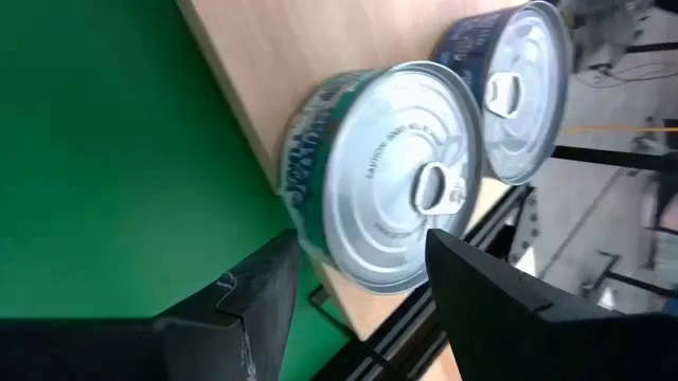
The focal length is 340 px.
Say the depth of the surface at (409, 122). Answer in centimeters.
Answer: 12.0
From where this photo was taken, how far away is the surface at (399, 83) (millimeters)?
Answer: 114
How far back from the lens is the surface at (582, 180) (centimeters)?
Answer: 276.9
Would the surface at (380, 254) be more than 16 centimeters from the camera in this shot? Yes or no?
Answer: No.
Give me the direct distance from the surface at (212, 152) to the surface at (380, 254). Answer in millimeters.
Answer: 89
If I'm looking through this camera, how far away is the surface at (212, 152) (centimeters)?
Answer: 15.7
